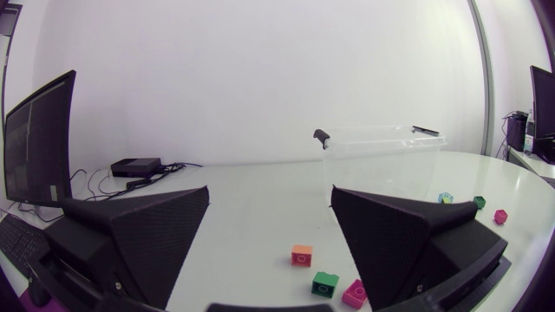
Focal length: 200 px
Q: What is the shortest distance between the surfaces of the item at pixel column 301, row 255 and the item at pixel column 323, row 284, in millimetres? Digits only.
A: 46
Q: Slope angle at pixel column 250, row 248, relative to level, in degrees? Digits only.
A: 0
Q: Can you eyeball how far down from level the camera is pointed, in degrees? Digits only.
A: 16
